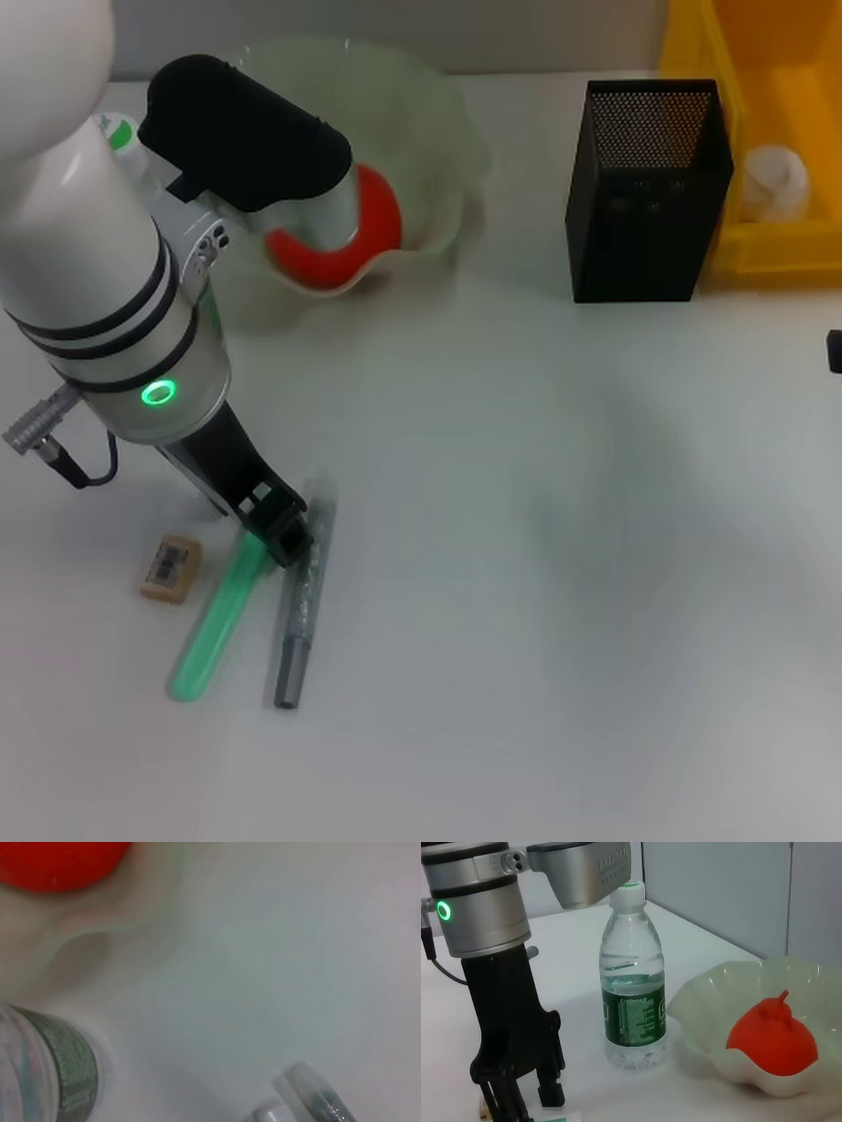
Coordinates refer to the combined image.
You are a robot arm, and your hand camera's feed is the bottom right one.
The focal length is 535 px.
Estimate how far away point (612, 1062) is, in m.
0.520
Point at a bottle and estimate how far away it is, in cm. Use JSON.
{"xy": [632, 982], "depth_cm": 48.0}
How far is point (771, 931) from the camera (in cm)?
73.0
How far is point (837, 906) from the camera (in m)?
0.617
